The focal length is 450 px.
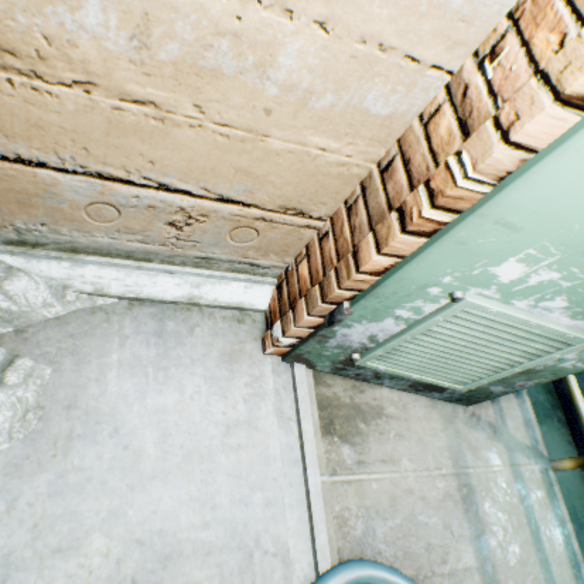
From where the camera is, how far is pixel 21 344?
5.28ft

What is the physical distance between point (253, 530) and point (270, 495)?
0.48 feet

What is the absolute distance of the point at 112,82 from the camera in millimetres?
1075

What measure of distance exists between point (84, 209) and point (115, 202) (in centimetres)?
11

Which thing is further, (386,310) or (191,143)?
(386,310)

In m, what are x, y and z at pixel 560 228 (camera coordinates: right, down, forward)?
(0.67, -0.16, 1.20)

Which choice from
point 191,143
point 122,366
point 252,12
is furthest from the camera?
point 122,366

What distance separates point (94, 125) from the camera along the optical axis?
46.3 inches

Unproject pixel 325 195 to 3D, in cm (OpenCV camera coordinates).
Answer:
(11, -33, 157)

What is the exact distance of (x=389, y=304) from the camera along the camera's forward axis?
5.15ft

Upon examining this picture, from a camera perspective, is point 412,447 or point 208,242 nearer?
point 208,242

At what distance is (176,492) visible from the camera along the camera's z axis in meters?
1.62

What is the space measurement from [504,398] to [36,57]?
8.62 ft

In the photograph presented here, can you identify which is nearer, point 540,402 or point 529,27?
point 529,27

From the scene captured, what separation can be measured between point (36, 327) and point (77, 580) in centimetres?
89

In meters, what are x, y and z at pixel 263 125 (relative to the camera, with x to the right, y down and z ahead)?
(-0.08, -0.46, 1.26)

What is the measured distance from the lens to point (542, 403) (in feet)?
13.9

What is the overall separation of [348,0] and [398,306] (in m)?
0.92

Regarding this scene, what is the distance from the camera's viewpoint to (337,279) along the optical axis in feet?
5.05

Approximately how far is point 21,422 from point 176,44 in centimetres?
130

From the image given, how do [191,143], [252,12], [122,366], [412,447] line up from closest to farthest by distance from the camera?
[252,12]
[191,143]
[122,366]
[412,447]

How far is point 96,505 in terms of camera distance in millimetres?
1486

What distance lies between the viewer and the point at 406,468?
6.94ft
